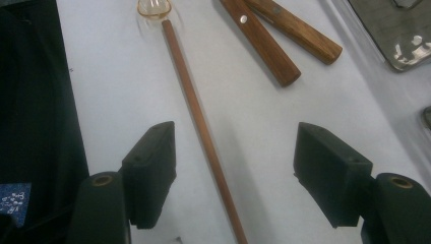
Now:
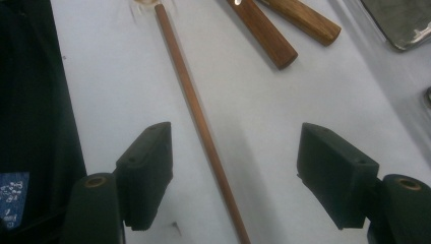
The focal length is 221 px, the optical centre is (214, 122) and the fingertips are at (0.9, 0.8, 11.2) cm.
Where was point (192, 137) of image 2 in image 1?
[193, 142]
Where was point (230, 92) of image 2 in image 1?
[234, 107]
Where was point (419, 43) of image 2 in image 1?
[417, 65]
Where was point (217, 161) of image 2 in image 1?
[217, 166]
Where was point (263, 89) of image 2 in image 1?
[267, 106]
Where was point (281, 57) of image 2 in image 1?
[284, 75]
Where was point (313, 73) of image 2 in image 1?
[315, 91]
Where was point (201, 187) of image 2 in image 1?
[204, 201]
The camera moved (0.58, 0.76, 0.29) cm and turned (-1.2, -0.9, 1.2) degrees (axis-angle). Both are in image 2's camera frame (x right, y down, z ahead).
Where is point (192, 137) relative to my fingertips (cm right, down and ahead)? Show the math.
Match in image 1: (193, 142)
Lens distortion: small
With the camera's turn undone = (193, 142) rotated by (1.2, 0.9, -1.2) degrees = (197, 138)
Disparity in x = 197 − 192 = 5 px, too small to triangulate
Depth ≈ 15.4 cm
Right of the camera = (x − centre x) × depth / focal length = (192 − 214) × 15.4 / 221 = -1.5 cm
Down from the camera = (y − centre y) × depth / focal length = (137 − 122) × 15.4 / 221 = 1.0 cm
From the fingertips = (right, down, depth) − fingertips = (-1.5, 1.0, 15.4) − (0.9, 0.8, 11.2) = (-2.4, 0.2, 4.2) cm
Would closing now pinch that exact spot? no
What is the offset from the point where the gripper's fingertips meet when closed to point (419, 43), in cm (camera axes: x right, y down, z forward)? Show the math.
Match in image 1: (417, 65)
Lens distortion: small
With the camera's turn undone = (417, 65) rotated by (1.2, 0.9, -1.2) degrees = (423, 55)
Disparity in y = 55 − 43 = 12 px
Pixels from centre = 55 − 122 = -67 px
Depth = (focal length × move down − pixels from centre × move ahead) / disparity = (221 × 0.76 − (-67) × 0.29) / 12 = (167.96 − (-19.43)) / 12 = 187.39 / 12 = 15.6 cm
Right of the camera = (x − centre x) × depth / focal length = (419 − 214) × 15.6 / 221 = 14.5 cm
Down from the camera = (y − centre y) × depth / focal length = (43 − 122) × 15.6 / 221 = -5.6 cm
From the fingertips = (right, down, depth) − fingertips = (14.5, -5.6, 15.6) − (0.9, 0.8, 11.2) = (13.6, -6.4, 4.4) cm
Would closing now pinch that exact spot? no
